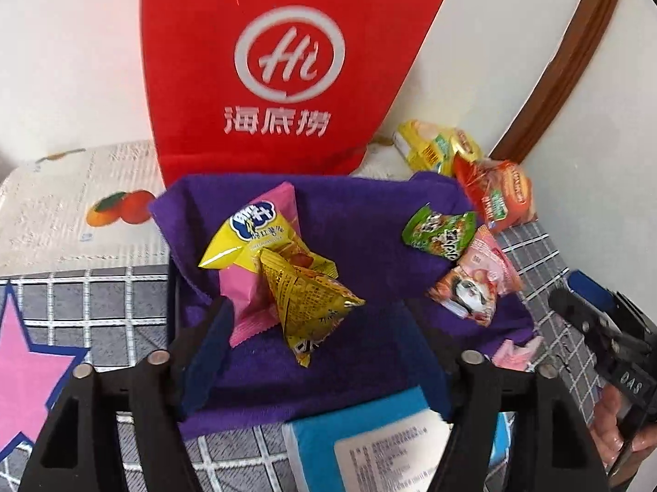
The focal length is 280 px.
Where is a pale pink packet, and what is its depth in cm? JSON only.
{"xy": [244, 286], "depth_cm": 18.3}
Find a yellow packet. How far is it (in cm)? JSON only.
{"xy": [313, 303], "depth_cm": 16.7}
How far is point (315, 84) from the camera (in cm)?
21.4
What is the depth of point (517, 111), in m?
0.486
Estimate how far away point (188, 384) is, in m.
0.065
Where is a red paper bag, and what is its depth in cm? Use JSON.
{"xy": [285, 29], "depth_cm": 16.6}
